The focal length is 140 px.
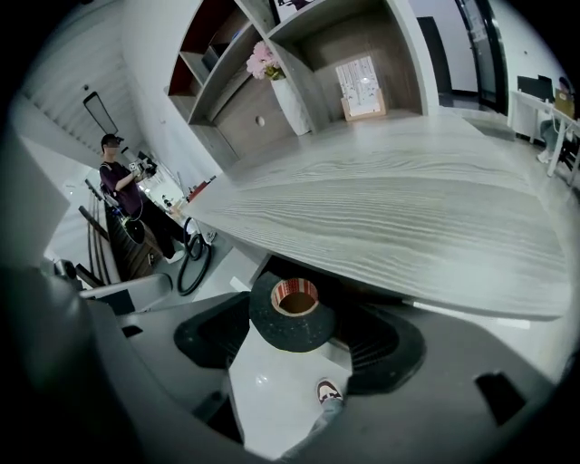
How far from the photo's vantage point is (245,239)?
0.420ft

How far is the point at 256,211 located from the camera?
157 millimetres

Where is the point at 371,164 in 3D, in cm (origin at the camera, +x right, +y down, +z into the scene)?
(7.6, -6.3, 11.7)

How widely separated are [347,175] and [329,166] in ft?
0.124

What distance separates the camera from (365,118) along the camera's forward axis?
24.9cm

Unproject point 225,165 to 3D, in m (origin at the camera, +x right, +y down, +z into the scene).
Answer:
(-0.395, -0.362, 0.700)

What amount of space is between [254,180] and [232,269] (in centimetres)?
87.7

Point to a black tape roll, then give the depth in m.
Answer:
(293, 320), 0.078 m

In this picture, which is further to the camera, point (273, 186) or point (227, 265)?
point (227, 265)

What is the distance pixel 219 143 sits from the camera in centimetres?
64.5

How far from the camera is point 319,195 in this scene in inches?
4.73

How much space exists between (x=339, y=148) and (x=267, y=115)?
0.467 metres

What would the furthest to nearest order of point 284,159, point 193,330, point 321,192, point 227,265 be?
point 227,265 → point 284,159 → point 321,192 → point 193,330

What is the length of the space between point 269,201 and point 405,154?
6.12 inches

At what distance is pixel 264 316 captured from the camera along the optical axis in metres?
0.081

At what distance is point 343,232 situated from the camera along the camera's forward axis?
0.083m

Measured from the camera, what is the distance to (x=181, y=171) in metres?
1.899

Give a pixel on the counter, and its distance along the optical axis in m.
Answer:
(389, 209), 0.076 m

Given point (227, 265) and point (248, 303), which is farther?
point (227, 265)
